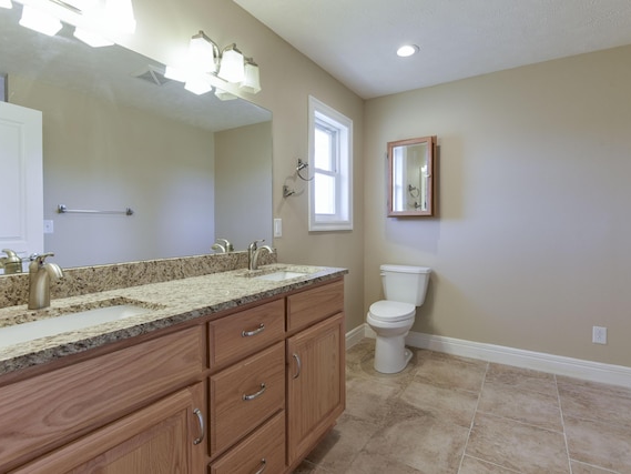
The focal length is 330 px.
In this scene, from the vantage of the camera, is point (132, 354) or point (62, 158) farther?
point (62, 158)

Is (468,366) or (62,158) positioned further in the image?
(468,366)

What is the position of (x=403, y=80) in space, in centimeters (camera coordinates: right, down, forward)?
(74, -131, 272)

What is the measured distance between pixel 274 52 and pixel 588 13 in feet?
6.04

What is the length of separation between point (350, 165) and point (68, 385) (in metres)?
2.57

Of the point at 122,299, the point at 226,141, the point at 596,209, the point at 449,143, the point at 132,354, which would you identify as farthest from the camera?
the point at 449,143

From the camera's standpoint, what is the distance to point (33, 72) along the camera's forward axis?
117cm

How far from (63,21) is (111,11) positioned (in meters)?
0.17

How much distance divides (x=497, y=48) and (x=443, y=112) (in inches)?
24.3

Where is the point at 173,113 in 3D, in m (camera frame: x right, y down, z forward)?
(-0.69, -0.60, 1.62)

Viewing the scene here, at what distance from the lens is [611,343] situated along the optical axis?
2.22 meters

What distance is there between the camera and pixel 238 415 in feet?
3.73

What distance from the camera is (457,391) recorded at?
2171mm

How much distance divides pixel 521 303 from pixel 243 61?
257cm

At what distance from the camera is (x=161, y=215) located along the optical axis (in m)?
1.58

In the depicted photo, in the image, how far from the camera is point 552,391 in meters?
2.14

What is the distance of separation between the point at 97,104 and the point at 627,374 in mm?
3435

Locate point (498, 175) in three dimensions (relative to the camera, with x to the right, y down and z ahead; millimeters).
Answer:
(1448, -482, 2550)

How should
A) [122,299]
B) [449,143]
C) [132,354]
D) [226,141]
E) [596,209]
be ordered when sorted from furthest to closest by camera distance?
[449,143]
[596,209]
[226,141]
[122,299]
[132,354]

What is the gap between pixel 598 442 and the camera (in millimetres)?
1635

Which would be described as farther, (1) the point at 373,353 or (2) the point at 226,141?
(1) the point at 373,353

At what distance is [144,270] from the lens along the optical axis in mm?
1451

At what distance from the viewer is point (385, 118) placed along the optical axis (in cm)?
305
